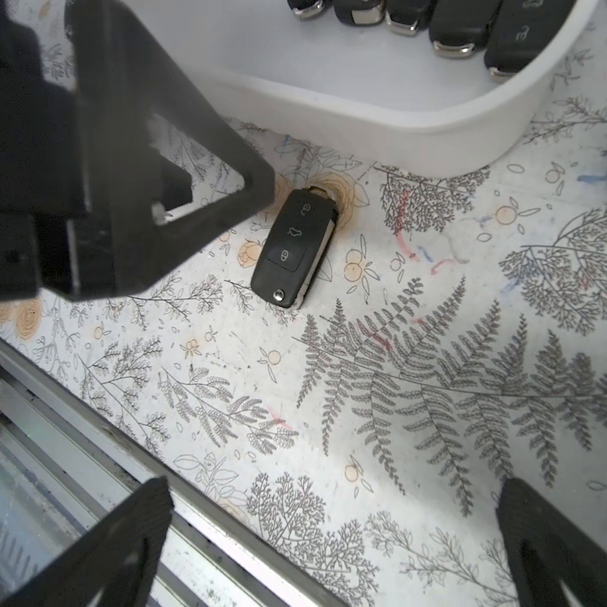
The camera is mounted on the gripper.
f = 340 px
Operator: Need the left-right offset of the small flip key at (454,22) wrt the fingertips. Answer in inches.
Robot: right 2
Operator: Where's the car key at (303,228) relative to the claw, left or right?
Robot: left
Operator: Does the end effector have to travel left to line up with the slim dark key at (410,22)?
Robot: no
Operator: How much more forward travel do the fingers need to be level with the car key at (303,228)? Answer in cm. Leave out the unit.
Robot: 12
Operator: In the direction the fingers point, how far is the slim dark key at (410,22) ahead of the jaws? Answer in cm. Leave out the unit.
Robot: 17
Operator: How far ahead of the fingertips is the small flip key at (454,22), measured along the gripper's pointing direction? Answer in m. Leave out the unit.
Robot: 0.15
